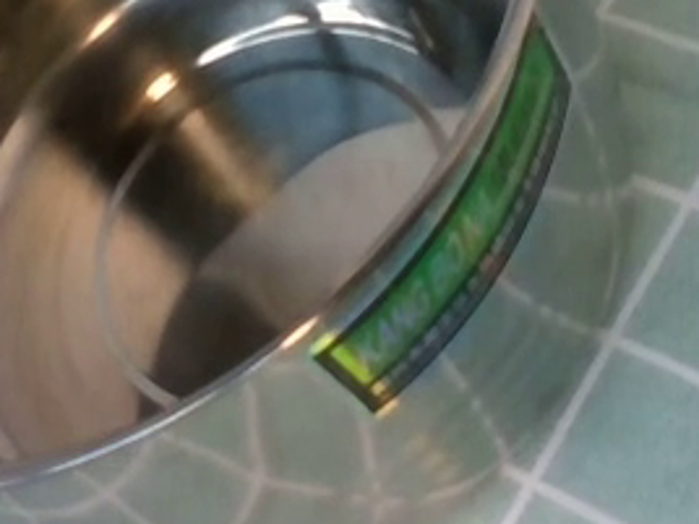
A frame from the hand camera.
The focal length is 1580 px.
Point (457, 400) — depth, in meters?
0.345 m

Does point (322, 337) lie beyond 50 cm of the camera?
nope

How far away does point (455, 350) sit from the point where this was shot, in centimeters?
32.7 cm

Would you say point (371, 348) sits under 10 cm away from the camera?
nope

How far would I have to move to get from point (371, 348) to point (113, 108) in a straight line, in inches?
7.9 in

